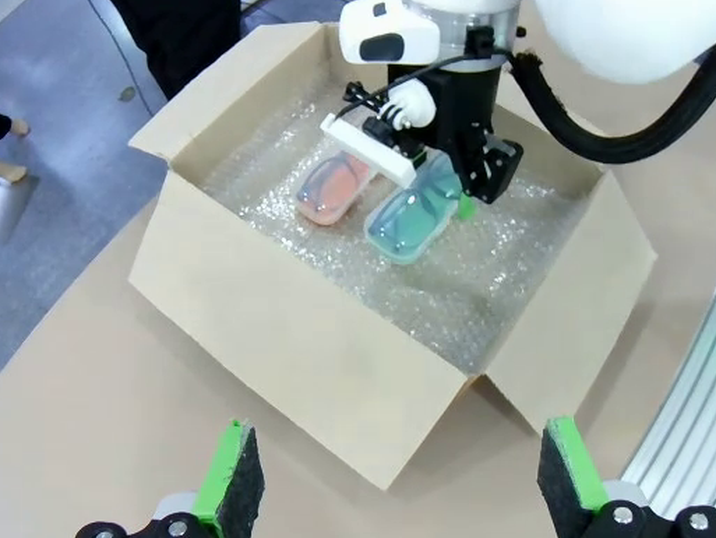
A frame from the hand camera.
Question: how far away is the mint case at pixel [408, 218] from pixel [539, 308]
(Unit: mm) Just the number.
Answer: 149

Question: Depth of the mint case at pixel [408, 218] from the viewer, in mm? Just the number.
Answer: 472

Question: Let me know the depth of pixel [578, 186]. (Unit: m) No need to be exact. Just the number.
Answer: 0.50

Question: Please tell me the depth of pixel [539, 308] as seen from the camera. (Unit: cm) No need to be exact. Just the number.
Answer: 40

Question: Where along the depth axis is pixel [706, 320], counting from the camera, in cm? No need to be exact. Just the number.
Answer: 64

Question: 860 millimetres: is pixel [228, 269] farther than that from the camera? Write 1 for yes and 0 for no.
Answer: 0

